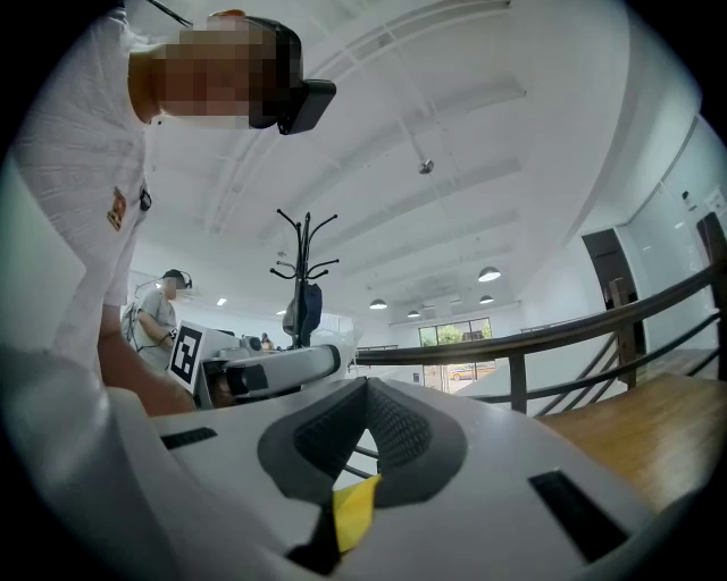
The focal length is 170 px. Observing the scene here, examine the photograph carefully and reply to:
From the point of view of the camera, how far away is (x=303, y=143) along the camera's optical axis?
2272 millimetres

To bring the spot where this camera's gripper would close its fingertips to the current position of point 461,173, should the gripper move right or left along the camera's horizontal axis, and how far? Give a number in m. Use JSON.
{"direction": "right", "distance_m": 2.072}

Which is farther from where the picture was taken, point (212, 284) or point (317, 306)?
point (212, 284)

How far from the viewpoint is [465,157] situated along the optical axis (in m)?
2.56

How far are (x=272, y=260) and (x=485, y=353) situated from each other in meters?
5.93

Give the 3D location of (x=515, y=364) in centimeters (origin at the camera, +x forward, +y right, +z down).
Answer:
(54.3, 62.5, 30.2)

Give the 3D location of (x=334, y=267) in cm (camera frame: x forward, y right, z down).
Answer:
(654.5, -118.9, -98.6)

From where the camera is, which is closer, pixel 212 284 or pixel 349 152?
pixel 349 152

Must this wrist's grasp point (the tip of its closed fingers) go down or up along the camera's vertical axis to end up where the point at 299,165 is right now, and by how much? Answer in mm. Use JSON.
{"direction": "up", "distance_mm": 2454}

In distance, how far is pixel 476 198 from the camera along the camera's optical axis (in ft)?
11.39

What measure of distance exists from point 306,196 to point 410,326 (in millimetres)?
6475

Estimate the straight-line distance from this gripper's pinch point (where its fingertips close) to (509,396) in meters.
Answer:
0.87

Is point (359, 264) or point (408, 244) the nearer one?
point (408, 244)

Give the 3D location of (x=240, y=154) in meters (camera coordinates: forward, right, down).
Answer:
(1.986, -2.067, -2.286)

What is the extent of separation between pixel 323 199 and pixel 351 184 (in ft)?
2.47

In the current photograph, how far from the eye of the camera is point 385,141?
238.0 cm

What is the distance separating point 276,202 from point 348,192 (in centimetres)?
165.9

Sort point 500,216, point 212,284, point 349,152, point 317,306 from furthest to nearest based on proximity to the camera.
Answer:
point 212,284 → point 500,216 → point 349,152 → point 317,306

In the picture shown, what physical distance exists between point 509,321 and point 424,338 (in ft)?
13.32

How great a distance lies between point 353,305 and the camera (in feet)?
24.17

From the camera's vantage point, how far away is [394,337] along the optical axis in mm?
7491

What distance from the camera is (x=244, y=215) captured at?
347.0cm

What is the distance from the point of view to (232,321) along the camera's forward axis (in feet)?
20.23

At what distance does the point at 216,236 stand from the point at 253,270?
1849mm

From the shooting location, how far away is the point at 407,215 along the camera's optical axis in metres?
4.17

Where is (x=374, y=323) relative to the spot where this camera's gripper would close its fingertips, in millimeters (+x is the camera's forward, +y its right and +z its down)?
(7469, 422, 1366)

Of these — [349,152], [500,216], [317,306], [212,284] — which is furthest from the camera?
[212,284]
